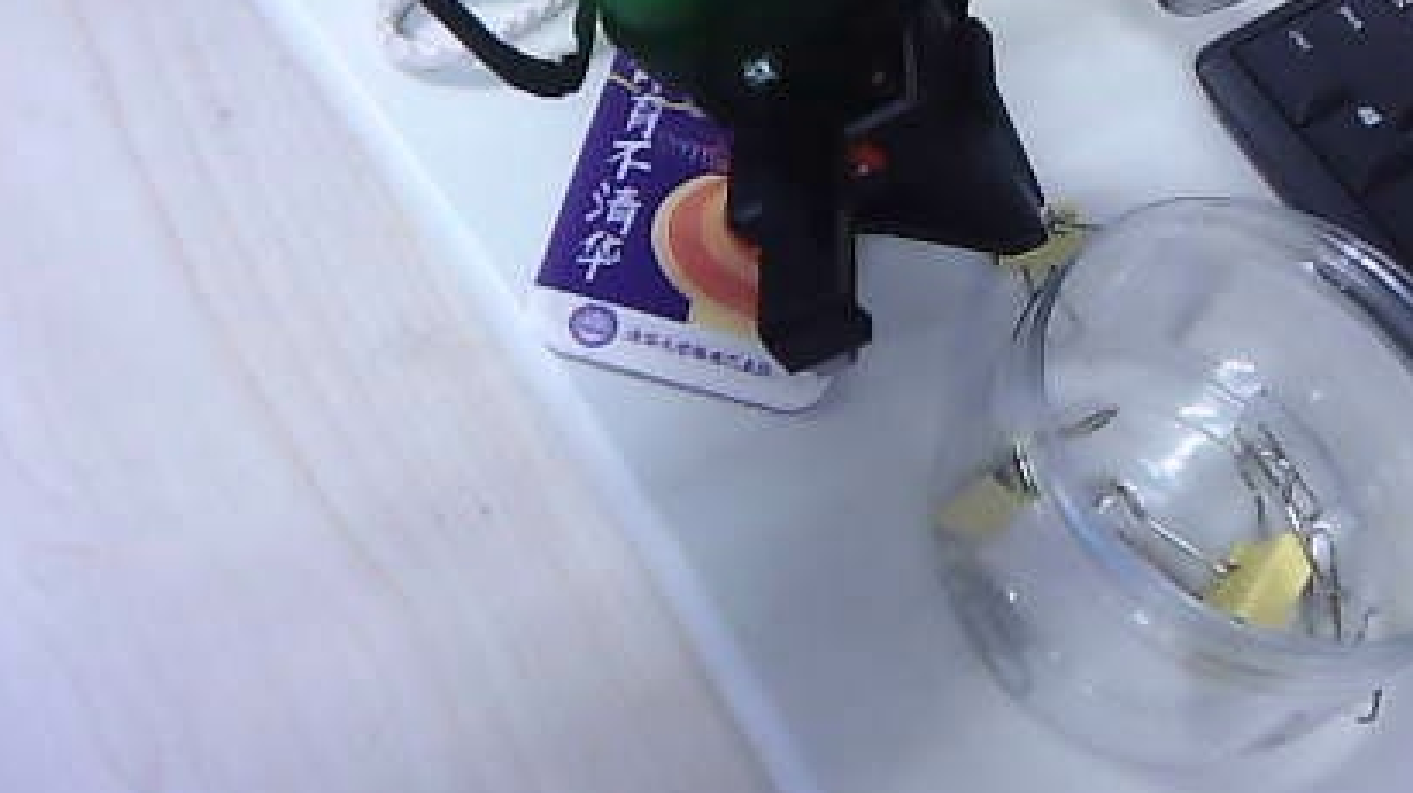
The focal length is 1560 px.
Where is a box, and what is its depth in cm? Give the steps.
Position in the image: (1263, 487)
Endpoints: (1133, 757), (1343, 232)
Size in the image = √((1343 − 1133)² + (757 − 232)²) = 565 px
True size ≈ 12.3 cm
Depth = focal length × true size ÷ size in the image = 1560 × 12.3 ÷ 565 = 34.0 cm
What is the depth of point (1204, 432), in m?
0.37
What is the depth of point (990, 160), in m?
0.33
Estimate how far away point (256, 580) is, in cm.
35.6
